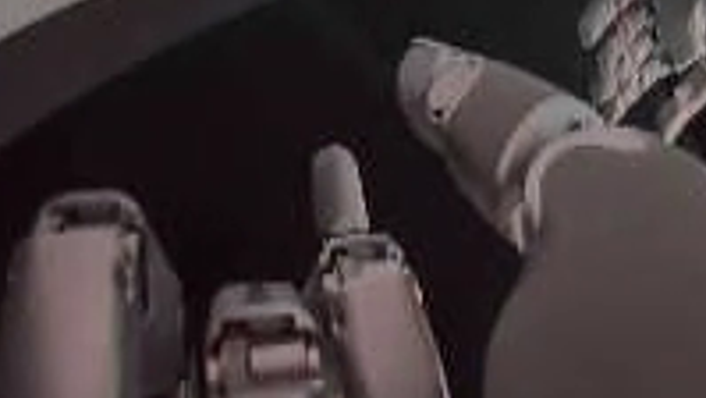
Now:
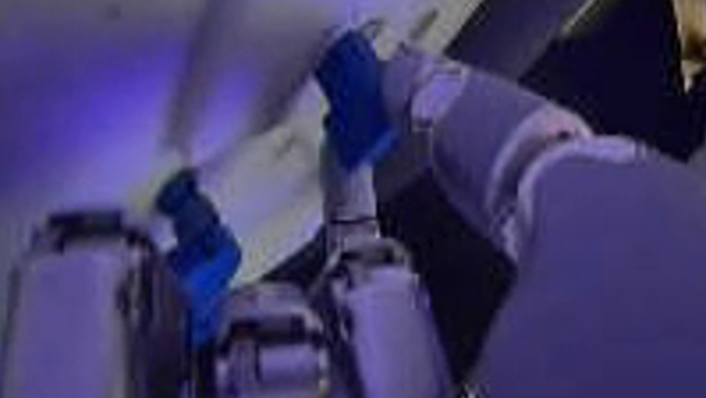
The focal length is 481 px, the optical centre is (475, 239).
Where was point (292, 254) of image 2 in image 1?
out of view
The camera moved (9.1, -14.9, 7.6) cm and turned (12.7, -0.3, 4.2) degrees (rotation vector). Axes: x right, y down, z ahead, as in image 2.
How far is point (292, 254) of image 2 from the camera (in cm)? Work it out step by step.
Match in image 1: out of view, so can't triangulate
Estimated depth: about 32.0 cm
